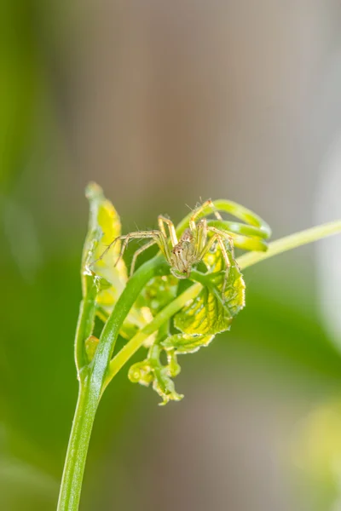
how far away is the spot at x=82, y=339 from the camera in this shot
Report lengths in inches. Number only.

4.2

Is the plant stem at x=98, y=381 or the green leaf at x=107, y=261 the nearer one?

plant stem

distance from camera to the green stem at x=150, y=330? Report lengths in inches. Number only.

4.5

How far off is the curled leaf at x=214, y=298 from whoever took this picture? Report lengths in inches. Number only.

4.4

